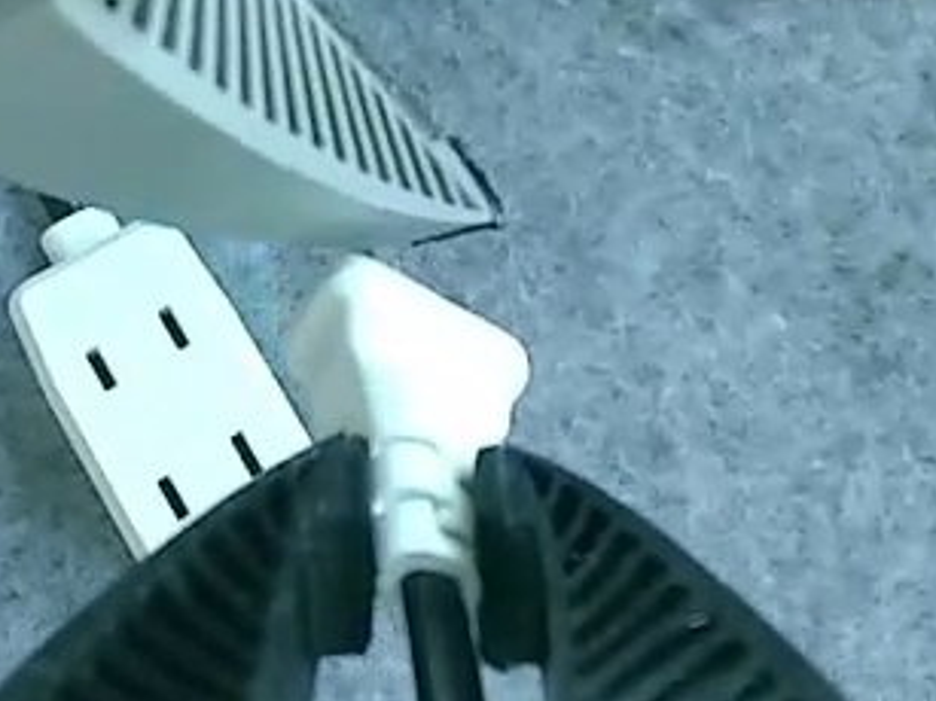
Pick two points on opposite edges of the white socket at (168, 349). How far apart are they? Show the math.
True span ≈ 2.8 cm
Opposite edges: (57, 416), (232, 311)
Apparent span = √((232 - 57)² + (416 - 311)²) = 204 px
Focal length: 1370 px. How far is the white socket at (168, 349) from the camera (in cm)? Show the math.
Distance = focal length × true span / apparent span = 1370 × 2.8 / 204 = 18.8 cm
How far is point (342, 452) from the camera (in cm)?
12.4
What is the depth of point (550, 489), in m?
0.121
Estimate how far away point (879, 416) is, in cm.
23.1
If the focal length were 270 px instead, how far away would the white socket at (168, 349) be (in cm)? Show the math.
Distance = focal length × true span / apparent span = 270 × 2.8 / 204 = 3.7 cm
